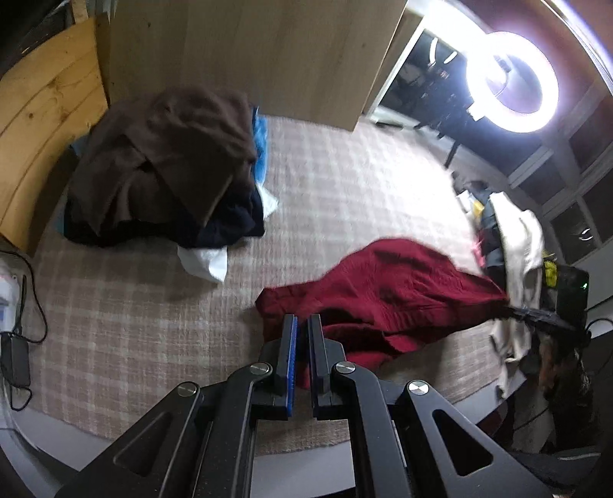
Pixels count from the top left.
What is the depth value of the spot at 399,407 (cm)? It's 6.1 cm away.
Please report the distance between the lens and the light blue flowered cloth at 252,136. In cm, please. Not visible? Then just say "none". none
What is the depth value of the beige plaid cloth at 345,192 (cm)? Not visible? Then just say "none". The beige plaid cloth at 345,192 sits about 37.9 cm away.
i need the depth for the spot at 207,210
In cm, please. Its depth is about 21.9 cm.
